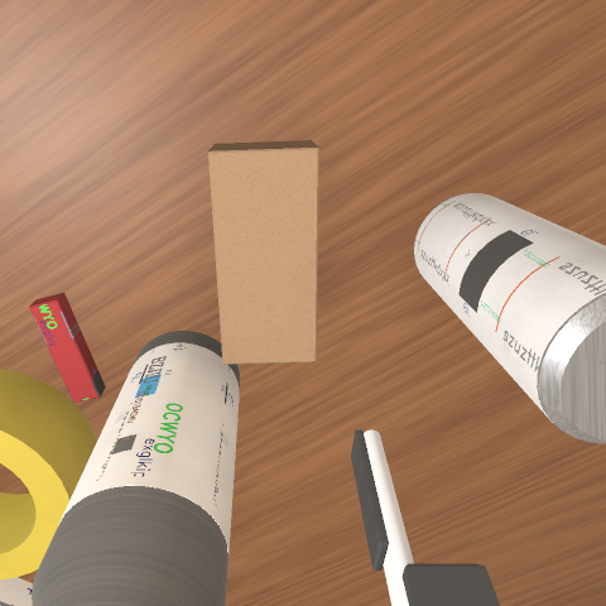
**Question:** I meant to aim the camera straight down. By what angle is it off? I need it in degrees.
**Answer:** 23°

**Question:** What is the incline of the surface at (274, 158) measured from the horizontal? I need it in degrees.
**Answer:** 0°

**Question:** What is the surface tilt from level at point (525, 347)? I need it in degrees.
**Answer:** 90°

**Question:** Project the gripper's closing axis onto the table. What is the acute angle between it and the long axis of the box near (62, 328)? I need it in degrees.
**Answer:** 75°

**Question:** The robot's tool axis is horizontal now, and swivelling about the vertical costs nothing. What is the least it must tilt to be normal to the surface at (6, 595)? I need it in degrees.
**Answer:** 0°

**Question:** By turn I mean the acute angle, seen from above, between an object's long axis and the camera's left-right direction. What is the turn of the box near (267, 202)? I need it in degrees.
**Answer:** 90°

